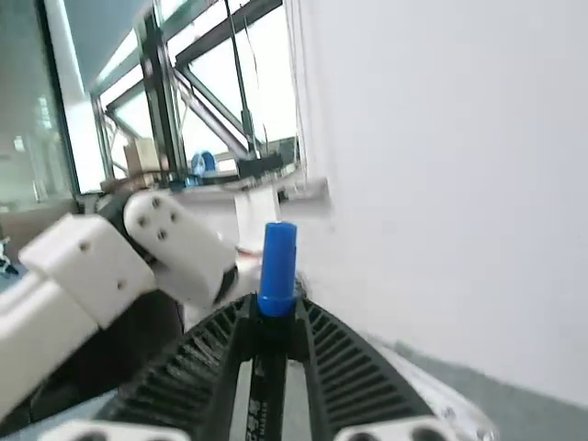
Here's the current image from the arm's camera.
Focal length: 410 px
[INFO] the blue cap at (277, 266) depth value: 4.9 inches
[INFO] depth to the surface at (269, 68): 40.9 inches
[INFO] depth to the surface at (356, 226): 28.1 inches
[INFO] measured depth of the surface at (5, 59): 107.1 inches
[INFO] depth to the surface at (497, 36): 18.9 inches
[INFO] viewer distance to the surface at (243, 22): 43.9 inches
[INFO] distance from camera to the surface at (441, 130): 21.8 inches
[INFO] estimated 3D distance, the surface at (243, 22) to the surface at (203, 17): 11.7 inches
